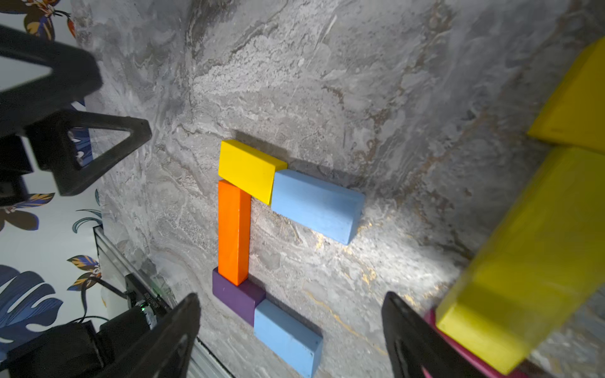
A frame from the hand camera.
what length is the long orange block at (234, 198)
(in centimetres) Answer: 9.0
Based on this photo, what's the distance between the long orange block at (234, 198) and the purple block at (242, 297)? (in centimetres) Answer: 8.7
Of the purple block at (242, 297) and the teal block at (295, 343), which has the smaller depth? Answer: teal block
